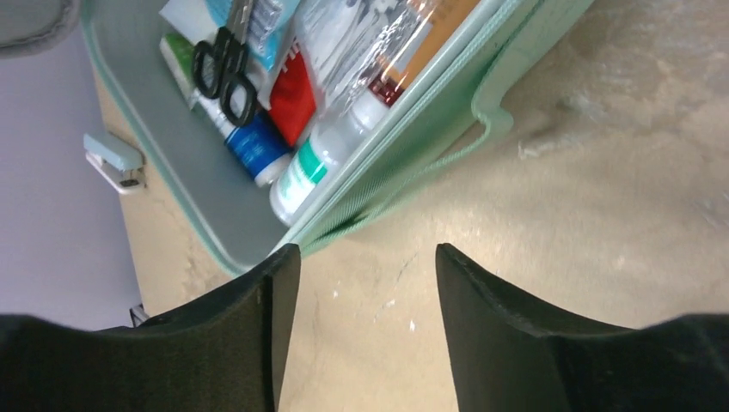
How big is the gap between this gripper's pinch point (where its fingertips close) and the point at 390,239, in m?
0.106

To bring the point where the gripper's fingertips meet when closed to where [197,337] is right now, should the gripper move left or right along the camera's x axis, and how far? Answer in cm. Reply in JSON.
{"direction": "left", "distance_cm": 2.7}

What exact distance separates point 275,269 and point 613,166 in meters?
0.153

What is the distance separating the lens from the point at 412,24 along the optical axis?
0.484 feet

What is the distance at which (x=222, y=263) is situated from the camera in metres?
0.220

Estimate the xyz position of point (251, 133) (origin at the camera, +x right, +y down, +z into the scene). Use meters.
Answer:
(-0.081, -0.053, 0.251)

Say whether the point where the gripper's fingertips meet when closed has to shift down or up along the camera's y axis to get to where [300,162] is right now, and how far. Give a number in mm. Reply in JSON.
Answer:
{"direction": "up", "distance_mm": 43}

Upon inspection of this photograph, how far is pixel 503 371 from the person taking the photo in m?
0.074

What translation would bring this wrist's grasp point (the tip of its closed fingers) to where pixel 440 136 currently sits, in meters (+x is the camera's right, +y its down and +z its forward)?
(0.032, -0.049, 0.017)

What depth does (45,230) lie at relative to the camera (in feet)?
1.606

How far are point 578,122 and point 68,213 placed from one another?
1.993ft

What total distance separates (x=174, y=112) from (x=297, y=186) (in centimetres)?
12.0

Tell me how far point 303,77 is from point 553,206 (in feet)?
0.529

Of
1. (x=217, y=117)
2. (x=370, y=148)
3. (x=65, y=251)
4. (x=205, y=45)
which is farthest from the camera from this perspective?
(x=65, y=251)

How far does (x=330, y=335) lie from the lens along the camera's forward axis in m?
0.324

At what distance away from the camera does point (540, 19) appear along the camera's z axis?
129mm

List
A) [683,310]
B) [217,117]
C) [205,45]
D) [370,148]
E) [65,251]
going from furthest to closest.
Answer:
1. [65,251]
2. [217,117]
3. [205,45]
4. [683,310]
5. [370,148]

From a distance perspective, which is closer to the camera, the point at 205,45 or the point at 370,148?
the point at 370,148

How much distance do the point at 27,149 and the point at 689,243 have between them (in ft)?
2.084

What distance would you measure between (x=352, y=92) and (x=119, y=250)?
1.836 ft

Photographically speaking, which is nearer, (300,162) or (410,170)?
(410,170)

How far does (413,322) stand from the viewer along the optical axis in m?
0.263

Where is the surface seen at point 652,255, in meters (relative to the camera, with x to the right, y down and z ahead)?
(0.127, 0.020, 0.167)

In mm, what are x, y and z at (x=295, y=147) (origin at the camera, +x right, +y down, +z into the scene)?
(-53, -46, 261)

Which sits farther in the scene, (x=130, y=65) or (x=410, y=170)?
(x=130, y=65)

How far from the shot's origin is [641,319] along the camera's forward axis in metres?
0.177

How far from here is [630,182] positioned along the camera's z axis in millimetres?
164
